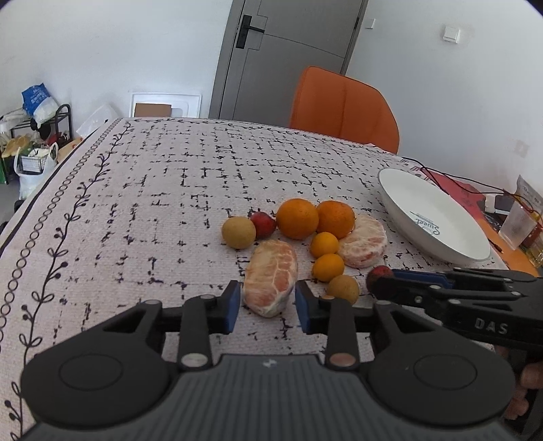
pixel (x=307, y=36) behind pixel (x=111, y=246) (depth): 45 in
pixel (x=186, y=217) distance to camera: 9 in
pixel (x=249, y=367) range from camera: 2 in
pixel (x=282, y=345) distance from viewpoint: 6 in
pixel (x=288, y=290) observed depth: 6 in
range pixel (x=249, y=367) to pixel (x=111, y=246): 7 in
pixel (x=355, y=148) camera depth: 20 in
